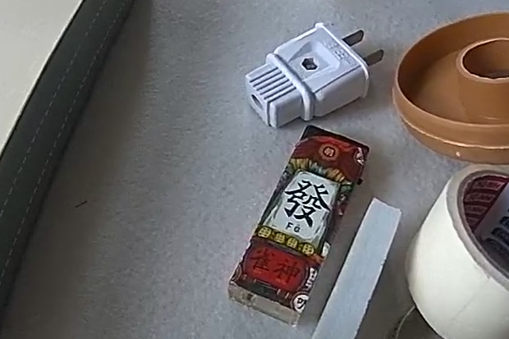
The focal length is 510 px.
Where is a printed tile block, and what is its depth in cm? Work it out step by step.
Location: (300, 225)
Endpoints: (266, 207), (334, 237)
Span in the image = √((334 - 266)² + (237 - 207)²) = 74 px
True span ≈ 2.3 cm
Distance = focal length · true span / span in the image = 510 · 2.3 / 74 = 15.9 cm
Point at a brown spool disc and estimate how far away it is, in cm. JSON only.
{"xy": [502, 93], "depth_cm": 14.9}
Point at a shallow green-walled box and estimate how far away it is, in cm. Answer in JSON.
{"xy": [71, 106], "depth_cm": 18.1}
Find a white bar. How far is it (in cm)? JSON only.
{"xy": [354, 286], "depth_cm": 13.4}
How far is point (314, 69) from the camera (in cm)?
18.4
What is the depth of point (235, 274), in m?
0.149
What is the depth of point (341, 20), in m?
0.215
